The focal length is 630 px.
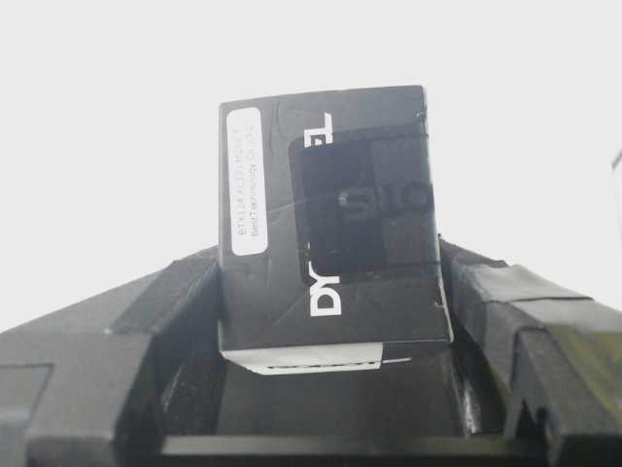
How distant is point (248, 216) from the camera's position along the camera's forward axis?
0.446 feet

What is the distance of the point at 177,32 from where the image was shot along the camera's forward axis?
10.22 inches

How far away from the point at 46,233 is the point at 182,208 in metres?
0.055

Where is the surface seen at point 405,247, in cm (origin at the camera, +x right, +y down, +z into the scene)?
(2.0, 0.1, 12.9)

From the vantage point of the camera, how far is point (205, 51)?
25.5cm

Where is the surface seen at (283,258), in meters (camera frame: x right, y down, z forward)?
(-0.005, 0.003, 0.132)

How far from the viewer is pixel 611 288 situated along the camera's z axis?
200 mm

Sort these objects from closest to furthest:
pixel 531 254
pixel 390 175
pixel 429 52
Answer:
pixel 390 175
pixel 531 254
pixel 429 52

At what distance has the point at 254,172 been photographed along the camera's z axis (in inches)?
5.44

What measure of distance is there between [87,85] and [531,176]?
0.582ft

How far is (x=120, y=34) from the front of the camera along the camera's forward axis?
0.264m

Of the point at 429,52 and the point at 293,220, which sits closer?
the point at 293,220

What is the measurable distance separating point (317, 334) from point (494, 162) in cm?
12.1

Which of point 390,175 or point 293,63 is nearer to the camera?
point 390,175

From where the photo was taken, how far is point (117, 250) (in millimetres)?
236

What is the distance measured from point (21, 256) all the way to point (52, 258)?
13 mm

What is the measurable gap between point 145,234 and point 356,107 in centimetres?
12.4

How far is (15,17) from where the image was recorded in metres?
0.276

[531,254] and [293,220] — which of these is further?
[531,254]

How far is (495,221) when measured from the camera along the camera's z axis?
213mm

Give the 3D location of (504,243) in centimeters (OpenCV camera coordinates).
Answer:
(6.6, 0.0, 21.0)

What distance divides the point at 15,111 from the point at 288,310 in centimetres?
19.1

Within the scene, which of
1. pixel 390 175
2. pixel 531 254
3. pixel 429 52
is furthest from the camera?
pixel 429 52
